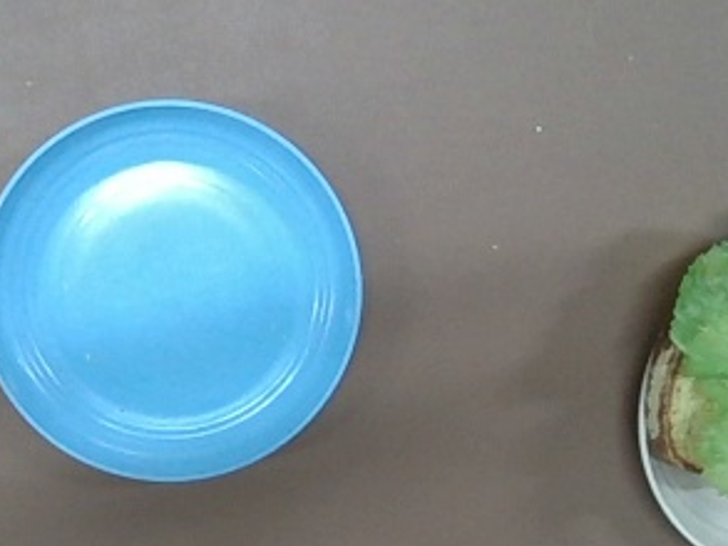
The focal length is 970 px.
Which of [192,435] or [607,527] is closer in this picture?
[192,435]

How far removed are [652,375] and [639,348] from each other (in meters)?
0.03

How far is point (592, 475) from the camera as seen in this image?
56.7 cm

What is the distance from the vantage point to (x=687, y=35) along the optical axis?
1.799 ft

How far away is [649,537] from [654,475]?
0.04m

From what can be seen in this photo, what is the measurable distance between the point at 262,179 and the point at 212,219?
1.31 inches

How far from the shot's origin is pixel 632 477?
1.875ft

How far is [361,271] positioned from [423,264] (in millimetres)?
45

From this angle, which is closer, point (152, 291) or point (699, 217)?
point (152, 291)

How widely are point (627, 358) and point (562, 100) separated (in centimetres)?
14.8

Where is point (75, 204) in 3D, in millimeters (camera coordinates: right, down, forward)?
(-149, -36, 485)

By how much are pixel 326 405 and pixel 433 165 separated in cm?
14.2

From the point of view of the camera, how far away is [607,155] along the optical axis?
1.795 feet

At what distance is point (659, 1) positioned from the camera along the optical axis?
54.3cm

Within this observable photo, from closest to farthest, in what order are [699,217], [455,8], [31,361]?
[31,361], [455,8], [699,217]

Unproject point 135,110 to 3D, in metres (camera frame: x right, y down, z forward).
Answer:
(-0.115, -0.082, 0.476)

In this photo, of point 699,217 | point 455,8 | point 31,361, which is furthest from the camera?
point 699,217

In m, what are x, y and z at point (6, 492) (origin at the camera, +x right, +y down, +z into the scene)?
(-0.197, 0.121, 0.503)

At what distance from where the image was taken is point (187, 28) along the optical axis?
49.5cm

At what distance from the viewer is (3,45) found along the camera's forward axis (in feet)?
1.57

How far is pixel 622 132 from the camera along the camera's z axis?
1.796 ft

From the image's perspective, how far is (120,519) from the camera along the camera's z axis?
0.52 m
